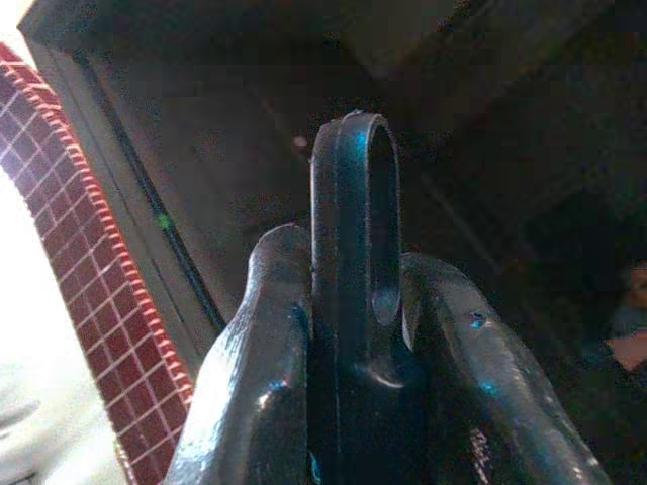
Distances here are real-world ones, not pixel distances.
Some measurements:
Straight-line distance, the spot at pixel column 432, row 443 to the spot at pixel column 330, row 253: 4 centimeters.
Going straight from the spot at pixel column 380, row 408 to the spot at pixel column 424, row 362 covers 1 centimeter.
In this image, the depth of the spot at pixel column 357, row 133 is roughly 7 centimeters.
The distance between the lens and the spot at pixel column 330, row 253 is 7 centimeters.
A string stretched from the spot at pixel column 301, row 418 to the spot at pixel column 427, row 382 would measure 2 centimeters.
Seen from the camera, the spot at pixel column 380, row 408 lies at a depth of 7 centimeters.
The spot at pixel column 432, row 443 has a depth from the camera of 7 centimeters.
